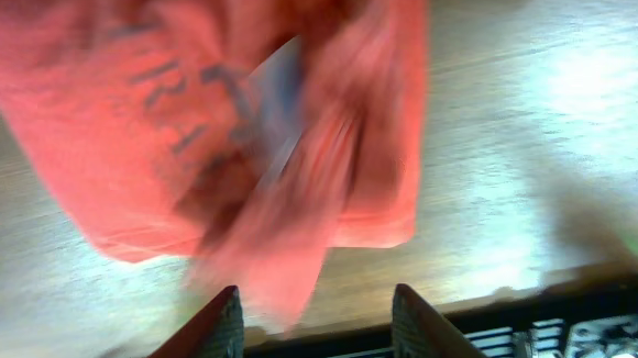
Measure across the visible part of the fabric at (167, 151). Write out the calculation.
Real size ≈ 25.7 cm
Opposite edges: (24, 151), (418, 151)
Size in the image = 418 - 24 = 394 px
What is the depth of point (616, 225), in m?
0.291
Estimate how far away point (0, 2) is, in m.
0.188
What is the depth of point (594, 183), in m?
0.266
